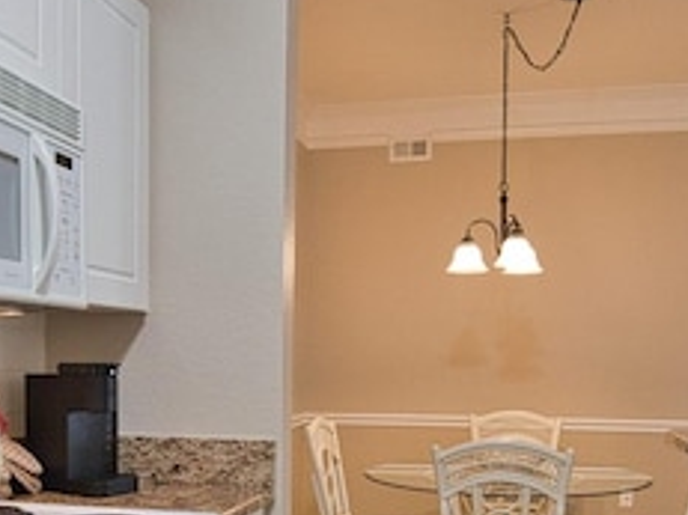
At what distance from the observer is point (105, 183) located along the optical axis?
80.2 inches

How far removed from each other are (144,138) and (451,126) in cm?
309

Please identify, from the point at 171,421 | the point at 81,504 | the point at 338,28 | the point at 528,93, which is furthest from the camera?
the point at 528,93

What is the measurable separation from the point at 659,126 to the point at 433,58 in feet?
4.42

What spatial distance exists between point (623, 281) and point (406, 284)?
116 cm

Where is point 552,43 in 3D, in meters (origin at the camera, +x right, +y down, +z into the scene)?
(0.92, -0.93, 4.27)

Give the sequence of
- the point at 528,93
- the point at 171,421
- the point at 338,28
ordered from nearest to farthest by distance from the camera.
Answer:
the point at 171,421, the point at 338,28, the point at 528,93

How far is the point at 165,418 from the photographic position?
87.0 inches

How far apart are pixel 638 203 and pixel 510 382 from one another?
45.2 inches

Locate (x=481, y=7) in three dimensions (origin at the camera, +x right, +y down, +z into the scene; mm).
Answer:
(539, -985, 3843)

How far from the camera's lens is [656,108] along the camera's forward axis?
16.1 feet

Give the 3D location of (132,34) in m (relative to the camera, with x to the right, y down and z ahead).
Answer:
(-0.52, -0.53, 2.22)

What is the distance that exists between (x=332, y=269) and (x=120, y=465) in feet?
10.0

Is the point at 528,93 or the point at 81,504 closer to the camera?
the point at 81,504

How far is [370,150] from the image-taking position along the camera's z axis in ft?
17.1

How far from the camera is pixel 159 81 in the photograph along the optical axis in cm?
232

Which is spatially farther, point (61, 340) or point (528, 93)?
point (528, 93)

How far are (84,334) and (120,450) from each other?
33cm

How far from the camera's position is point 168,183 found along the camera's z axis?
229 cm

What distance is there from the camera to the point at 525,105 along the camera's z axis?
502cm

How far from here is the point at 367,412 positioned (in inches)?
199

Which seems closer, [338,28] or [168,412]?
[168,412]

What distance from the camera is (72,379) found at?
2.08m
